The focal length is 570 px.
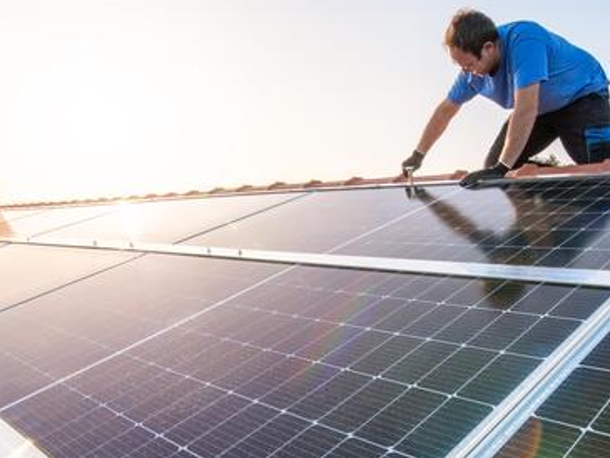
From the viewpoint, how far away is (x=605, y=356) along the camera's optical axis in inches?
121

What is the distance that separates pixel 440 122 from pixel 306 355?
6107 millimetres

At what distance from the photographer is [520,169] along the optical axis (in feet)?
27.9

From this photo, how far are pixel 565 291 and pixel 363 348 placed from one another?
142cm

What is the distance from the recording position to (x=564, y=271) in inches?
168

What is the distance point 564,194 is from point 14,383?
5817mm

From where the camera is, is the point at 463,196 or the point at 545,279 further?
the point at 463,196

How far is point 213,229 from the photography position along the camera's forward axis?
874cm

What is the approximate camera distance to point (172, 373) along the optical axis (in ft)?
12.9

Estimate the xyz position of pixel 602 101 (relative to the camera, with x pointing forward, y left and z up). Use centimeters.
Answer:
(820, -394, 166)

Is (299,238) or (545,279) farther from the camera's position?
(299,238)

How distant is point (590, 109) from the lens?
8152mm

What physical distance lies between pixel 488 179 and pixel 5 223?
14889mm

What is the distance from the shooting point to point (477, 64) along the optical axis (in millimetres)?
7618

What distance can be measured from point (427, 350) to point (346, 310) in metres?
0.98

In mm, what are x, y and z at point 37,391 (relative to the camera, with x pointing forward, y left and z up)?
(4064, 2024, -1230)

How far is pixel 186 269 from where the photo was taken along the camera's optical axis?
6.58 metres

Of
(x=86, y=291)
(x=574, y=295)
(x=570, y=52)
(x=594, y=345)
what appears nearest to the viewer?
(x=594, y=345)

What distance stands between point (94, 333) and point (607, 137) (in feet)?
23.1

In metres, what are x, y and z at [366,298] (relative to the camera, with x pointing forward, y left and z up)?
(4.56, -0.48, -0.56)

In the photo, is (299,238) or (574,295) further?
(299,238)

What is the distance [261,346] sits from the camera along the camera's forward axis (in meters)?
4.07

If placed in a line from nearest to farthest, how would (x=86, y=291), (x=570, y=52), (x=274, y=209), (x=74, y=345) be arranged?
1. (x=74, y=345)
2. (x=86, y=291)
3. (x=570, y=52)
4. (x=274, y=209)
